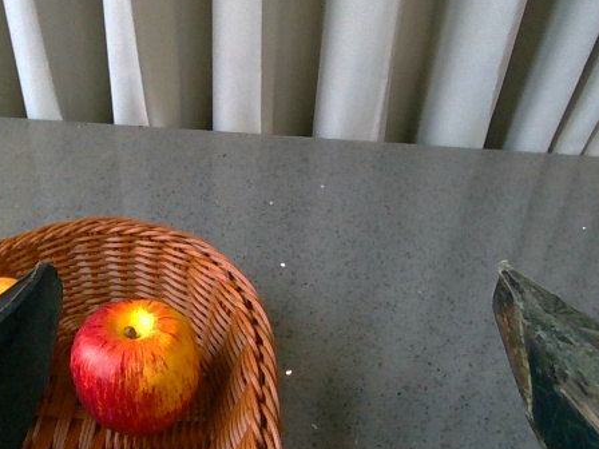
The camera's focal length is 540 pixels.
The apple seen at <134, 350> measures 7 centimetres across.
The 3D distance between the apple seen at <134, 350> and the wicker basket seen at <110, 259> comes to 13 centimetres.
